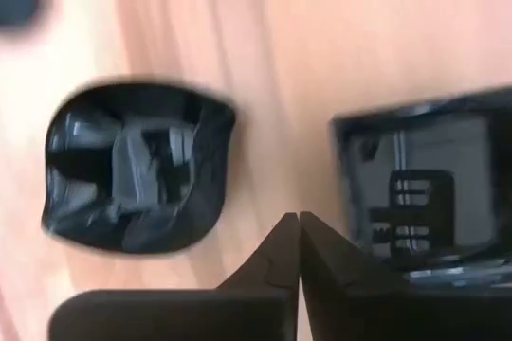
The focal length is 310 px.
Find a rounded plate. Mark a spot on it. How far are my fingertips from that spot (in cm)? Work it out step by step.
Where the fingertips would meet: at (301, 225), depth ≈ 10.9 cm
Rounded plate: at (137, 170), depth ≈ 14.1 cm
Forward = object depth − fingertip depth = 14.1 − 10.9 = 3.2 cm
Right of the fingertips ≈ -7.2 cm
Down from the fingertips ≈ -2.0 cm
Total distance = √(forward² + right² + down²) = √(3.2² + (-7.2)² + (-2.0)²) = 8.1 cm
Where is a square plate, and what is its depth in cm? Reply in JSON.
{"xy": [445, 185], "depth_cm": 10.1}
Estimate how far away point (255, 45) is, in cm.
15.7
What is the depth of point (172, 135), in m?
0.140
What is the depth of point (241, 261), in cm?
17.2
